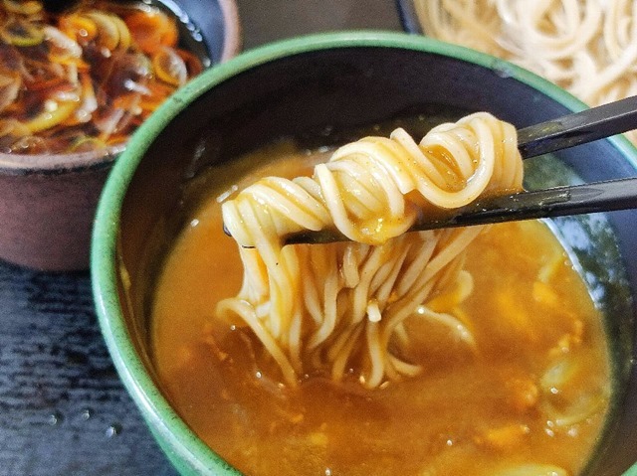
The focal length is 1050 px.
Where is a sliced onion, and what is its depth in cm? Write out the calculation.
Position in the image: (52, 116)
Edge pixels: (28, 127), (79, 102)
Size in the image = √((79 - 28)² + (127 - 102)²) = 57 px
Physical size ≈ 2.0 cm
Distance = focal length × physical size / size in the image = 1050 × 2.0 / 57 = 36.8 cm
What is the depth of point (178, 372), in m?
0.310
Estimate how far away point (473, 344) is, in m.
0.329
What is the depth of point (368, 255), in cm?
29.7
